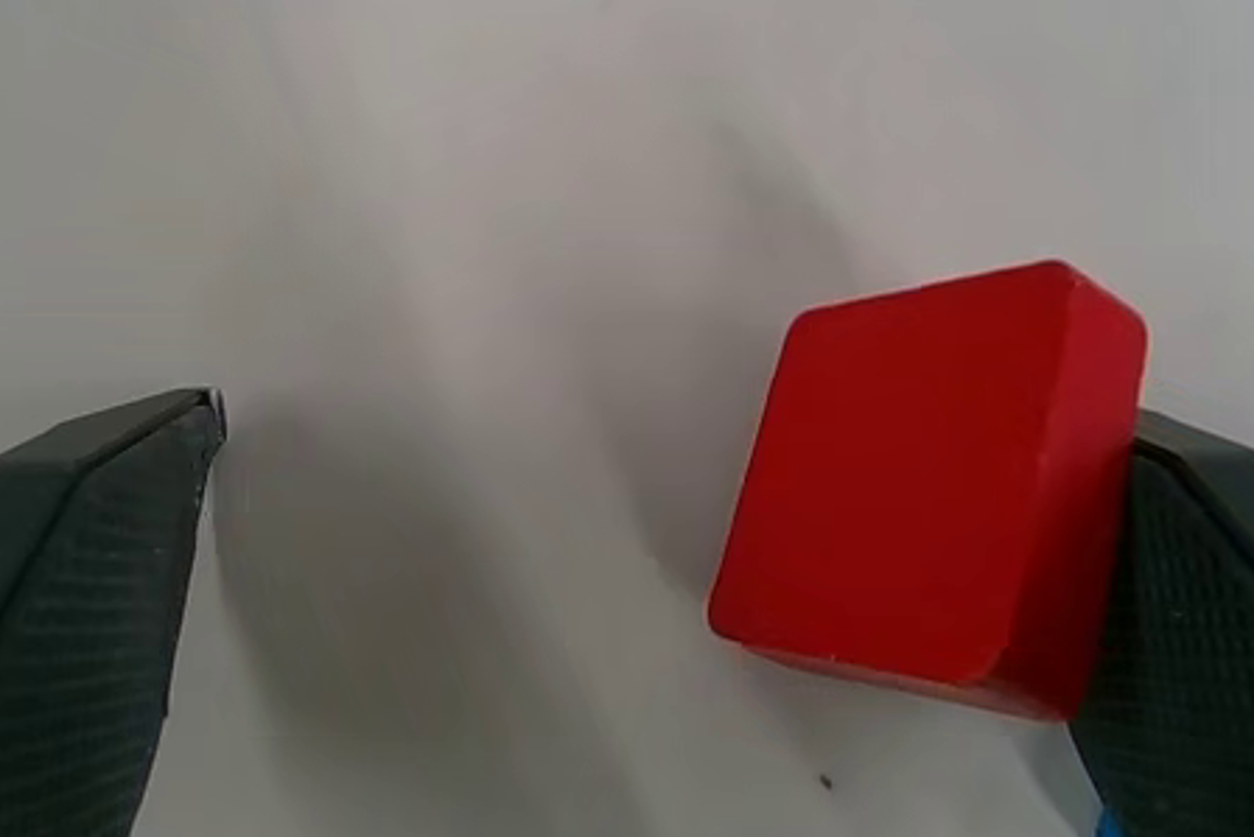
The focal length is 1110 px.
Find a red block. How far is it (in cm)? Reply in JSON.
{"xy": [927, 522], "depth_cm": 8.2}
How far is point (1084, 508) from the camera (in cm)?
7.5
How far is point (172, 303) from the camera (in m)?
0.10
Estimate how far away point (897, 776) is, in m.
0.10
